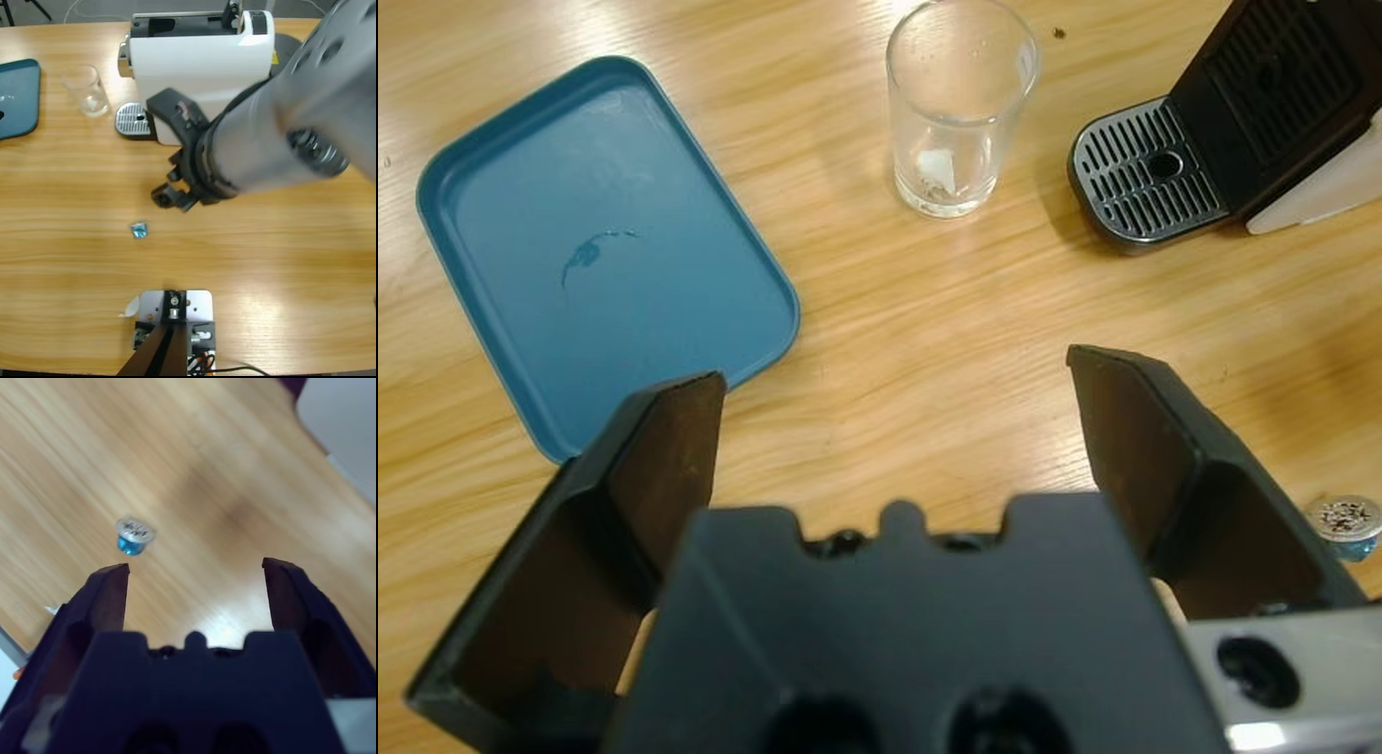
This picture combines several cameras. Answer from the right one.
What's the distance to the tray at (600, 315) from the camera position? Approx. 282 mm.
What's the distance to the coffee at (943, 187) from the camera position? Approx. 262 mm.
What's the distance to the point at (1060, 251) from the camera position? Approx. 290 mm.
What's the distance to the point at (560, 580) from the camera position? Approx. 69 mm.
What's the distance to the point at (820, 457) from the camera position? Approx. 271 mm.
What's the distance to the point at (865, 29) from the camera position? Approx. 313 mm.
